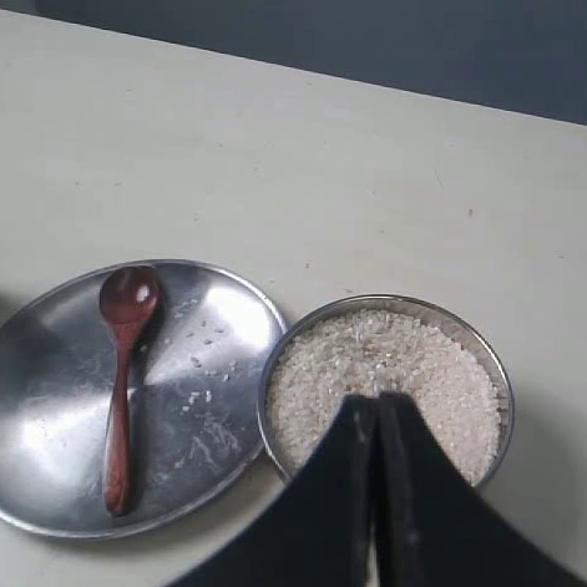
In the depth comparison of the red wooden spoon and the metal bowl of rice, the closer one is the metal bowl of rice.
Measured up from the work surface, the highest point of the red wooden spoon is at 0.7 in.
